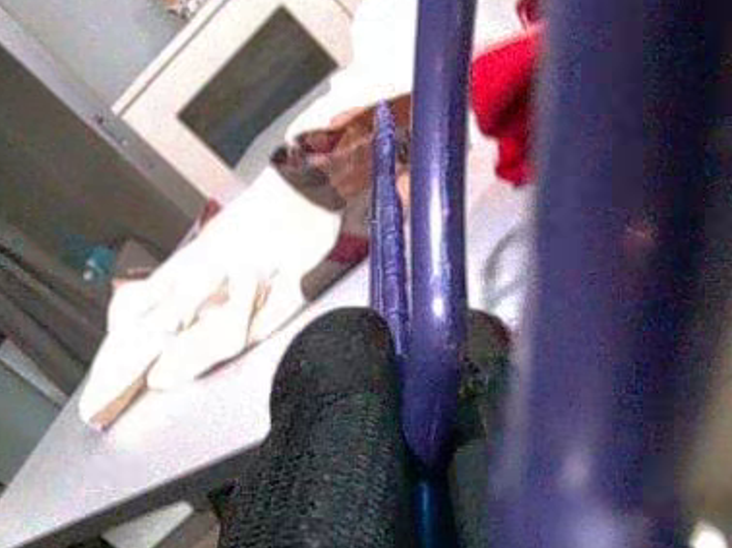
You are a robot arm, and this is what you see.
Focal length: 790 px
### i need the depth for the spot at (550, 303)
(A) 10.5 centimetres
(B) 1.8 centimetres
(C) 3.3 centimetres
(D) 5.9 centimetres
(D)

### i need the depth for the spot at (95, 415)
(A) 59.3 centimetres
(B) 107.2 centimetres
(A)

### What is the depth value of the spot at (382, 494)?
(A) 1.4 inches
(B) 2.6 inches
(B)

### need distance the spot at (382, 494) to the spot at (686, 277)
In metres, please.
0.029 metres

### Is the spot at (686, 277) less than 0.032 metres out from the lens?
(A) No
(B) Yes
(A)

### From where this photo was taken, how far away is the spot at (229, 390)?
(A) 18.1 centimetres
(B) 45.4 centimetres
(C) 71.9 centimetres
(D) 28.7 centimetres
(B)

